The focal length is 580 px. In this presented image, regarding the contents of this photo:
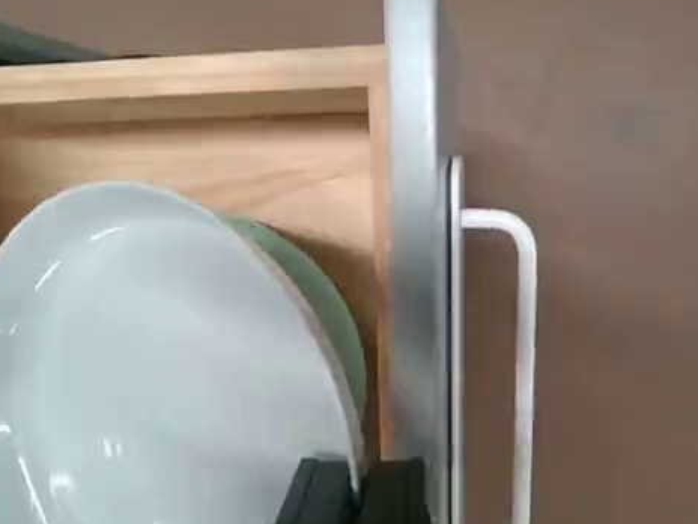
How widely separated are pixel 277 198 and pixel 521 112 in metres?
0.231

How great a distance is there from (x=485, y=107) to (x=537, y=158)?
0.192ft

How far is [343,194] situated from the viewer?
1.070 ft

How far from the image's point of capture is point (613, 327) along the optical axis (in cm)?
46.3

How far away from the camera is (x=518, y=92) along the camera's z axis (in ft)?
1.504

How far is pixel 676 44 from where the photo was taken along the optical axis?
424 mm

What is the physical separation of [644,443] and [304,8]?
46.3 centimetres

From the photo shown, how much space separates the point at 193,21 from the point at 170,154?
0.228 metres

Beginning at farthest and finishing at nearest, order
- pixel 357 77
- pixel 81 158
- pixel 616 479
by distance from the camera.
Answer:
pixel 616 479
pixel 81 158
pixel 357 77

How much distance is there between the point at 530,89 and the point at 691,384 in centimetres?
27.5

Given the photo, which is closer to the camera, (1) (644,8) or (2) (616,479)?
(1) (644,8)

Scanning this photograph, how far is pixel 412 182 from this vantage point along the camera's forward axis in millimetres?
186

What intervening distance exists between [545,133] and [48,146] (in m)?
0.346

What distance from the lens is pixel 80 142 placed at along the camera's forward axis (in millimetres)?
358

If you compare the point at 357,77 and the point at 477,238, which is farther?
the point at 477,238

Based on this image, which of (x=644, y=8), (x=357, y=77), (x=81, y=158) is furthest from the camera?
(x=644, y=8)

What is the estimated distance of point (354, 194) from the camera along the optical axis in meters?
0.325

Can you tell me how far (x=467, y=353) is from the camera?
49.7cm

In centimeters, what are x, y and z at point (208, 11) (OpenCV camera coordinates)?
(-11.7, -21.0, 51.5)

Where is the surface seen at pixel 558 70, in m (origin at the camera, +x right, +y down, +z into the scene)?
(0.163, -0.148, 0.448)

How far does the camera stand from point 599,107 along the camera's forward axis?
0.444m

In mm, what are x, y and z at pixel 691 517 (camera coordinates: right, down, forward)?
(299, 222, 467)

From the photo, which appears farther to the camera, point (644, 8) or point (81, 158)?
point (644, 8)
